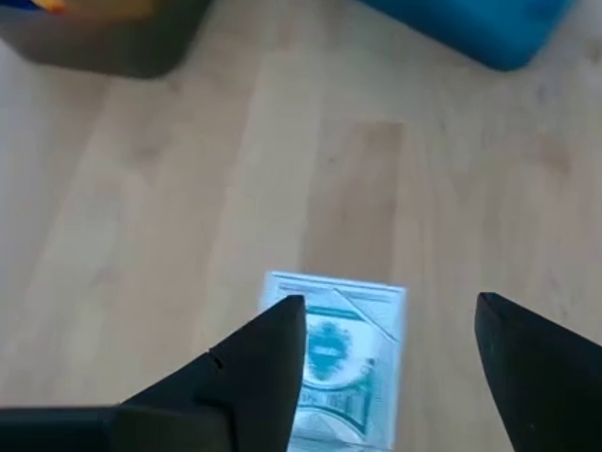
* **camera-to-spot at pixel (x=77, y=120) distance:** 29.3 cm
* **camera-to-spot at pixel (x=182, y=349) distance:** 22.5 cm
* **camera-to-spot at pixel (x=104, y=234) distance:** 25.7 cm
